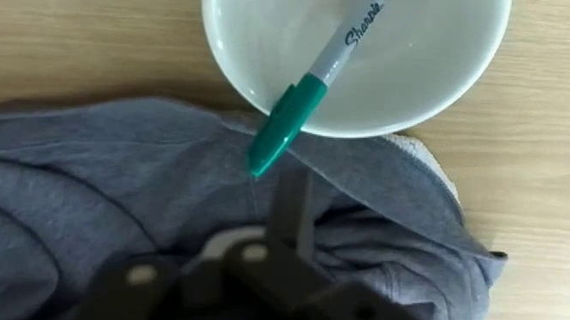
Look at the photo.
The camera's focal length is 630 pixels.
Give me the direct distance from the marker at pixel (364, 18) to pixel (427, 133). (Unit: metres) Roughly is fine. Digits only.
0.12
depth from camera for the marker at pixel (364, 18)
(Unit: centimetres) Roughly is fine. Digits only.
28
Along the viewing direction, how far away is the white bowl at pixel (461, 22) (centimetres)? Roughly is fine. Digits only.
29
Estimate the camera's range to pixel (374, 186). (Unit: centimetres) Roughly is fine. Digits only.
35
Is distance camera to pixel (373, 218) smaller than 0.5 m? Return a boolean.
true
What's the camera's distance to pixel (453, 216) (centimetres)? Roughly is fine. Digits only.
39
